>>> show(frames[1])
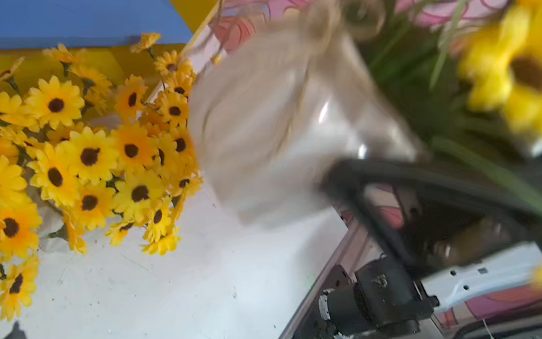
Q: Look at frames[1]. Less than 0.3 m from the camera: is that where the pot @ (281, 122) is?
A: Yes.
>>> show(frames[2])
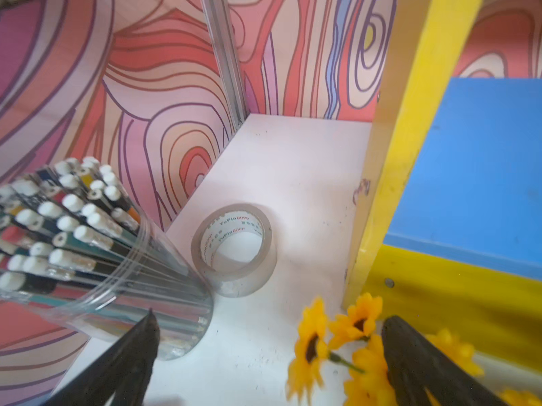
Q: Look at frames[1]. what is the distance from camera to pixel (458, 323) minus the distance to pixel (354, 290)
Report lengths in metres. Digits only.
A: 0.320
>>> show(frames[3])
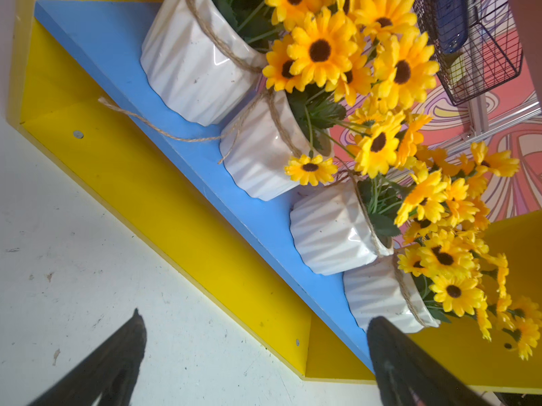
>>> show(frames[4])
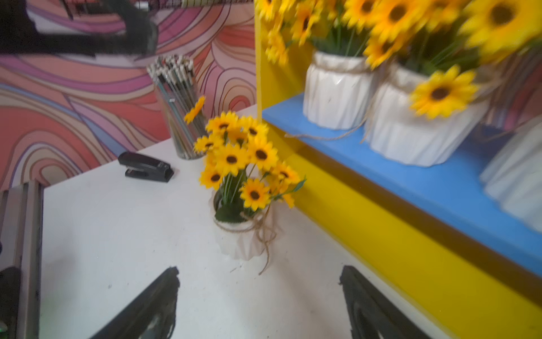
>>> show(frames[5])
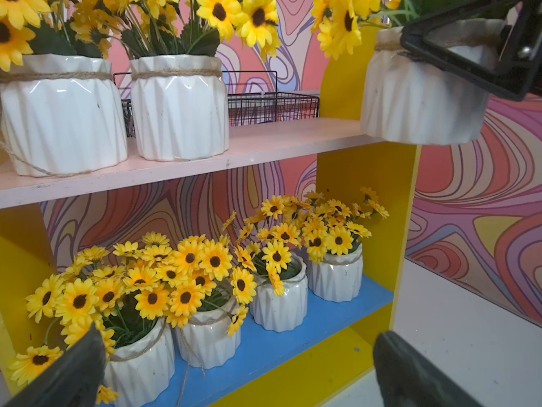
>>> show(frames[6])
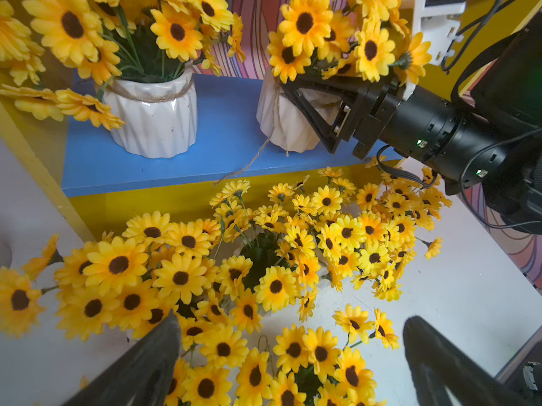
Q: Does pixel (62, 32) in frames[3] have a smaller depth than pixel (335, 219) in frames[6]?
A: Yes.
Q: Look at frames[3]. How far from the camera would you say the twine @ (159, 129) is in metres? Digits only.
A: 0.166
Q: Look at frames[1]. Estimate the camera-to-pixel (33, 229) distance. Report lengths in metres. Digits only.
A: 0.185
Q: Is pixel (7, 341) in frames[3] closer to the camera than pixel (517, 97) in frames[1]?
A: No.
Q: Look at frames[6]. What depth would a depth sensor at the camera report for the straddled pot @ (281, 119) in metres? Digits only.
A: 0.244
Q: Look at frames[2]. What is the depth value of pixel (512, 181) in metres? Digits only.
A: 0.144
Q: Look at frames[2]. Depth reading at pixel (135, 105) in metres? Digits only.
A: 0.315
